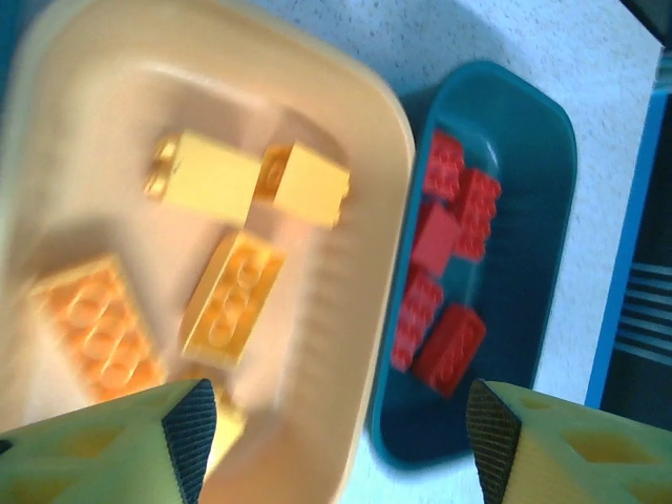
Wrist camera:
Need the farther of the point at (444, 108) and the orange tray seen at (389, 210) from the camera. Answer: point at (444, 108)
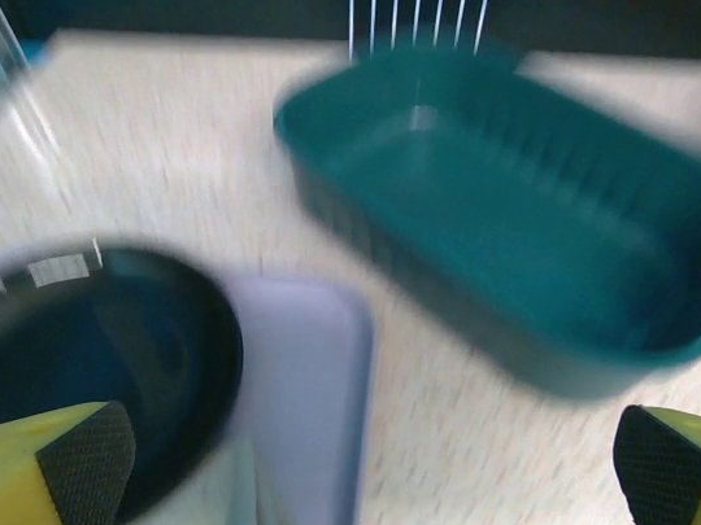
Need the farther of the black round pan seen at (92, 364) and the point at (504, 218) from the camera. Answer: point at (504, 218)
